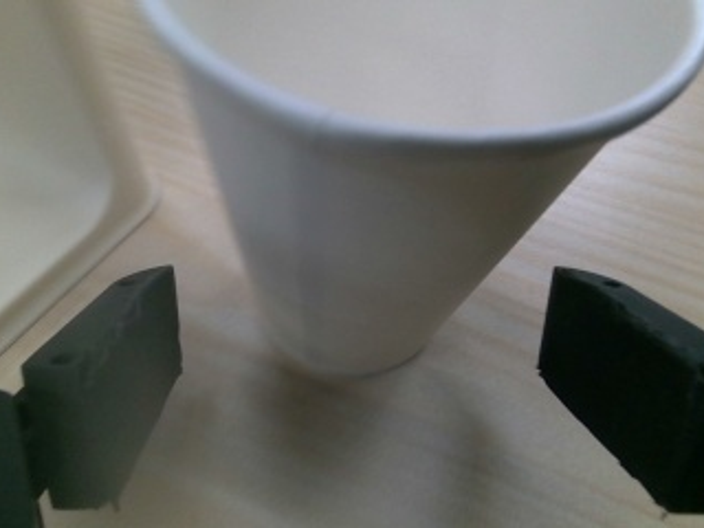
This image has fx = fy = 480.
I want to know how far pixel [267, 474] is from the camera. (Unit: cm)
Roughly 11.1 centimeters from the viewpoint.
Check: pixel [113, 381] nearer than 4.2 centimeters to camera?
No
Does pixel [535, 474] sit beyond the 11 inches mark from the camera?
No
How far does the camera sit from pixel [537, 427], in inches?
It's about 4.9 inches away.
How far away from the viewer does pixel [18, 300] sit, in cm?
Roughly 11.5 centimeters from the viewpoint.
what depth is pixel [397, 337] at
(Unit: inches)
Somewhere near 4.0 inches.
